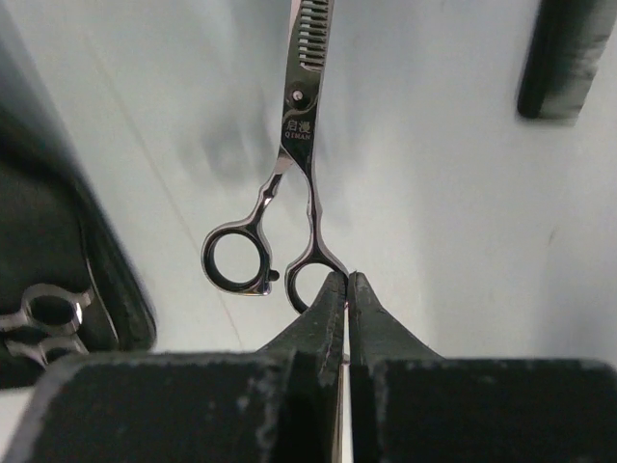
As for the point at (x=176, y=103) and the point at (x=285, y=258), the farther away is the point at (x=285, y=258).
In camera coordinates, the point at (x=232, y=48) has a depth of 14.7 cm.
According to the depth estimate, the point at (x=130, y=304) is 20.1 cm from the camera.
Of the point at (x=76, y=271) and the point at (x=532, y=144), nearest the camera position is the point at (x=532, y=144).
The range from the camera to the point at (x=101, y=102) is 16.2 cm.
